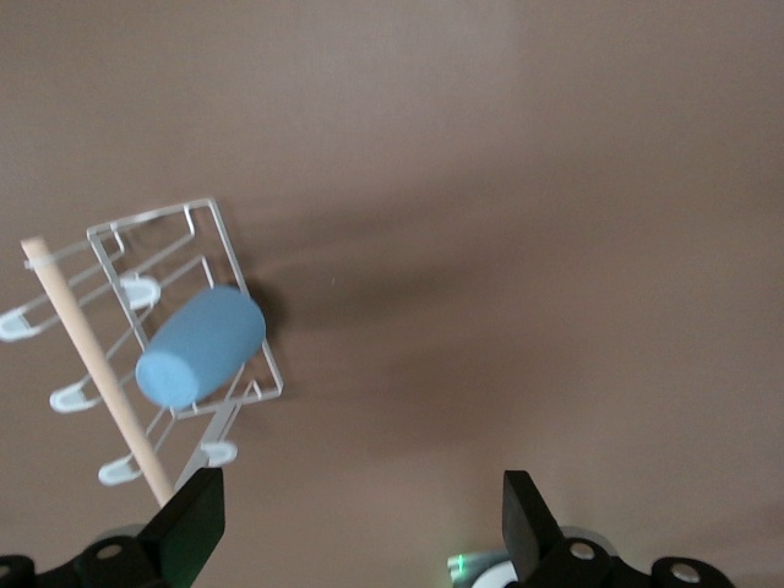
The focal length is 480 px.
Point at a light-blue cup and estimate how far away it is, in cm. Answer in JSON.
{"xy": [200, 348], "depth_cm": 37.6}
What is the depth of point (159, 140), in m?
0.449
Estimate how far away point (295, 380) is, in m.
0.550
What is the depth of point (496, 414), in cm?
57.8
